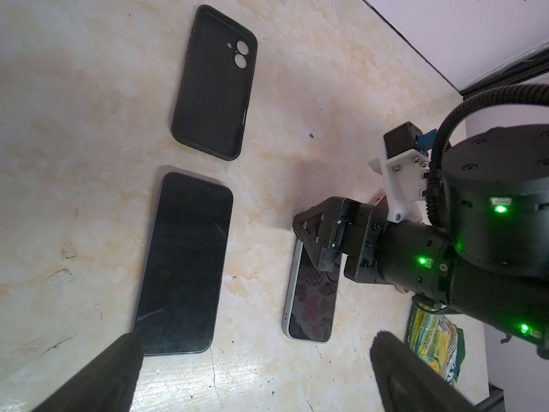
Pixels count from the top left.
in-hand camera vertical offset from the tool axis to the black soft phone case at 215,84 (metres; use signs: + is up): 0.08
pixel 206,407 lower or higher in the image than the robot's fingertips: lower
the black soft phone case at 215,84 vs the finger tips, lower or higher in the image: higher
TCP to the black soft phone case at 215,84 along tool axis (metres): 0.23
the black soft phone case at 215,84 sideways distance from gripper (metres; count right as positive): -0.04
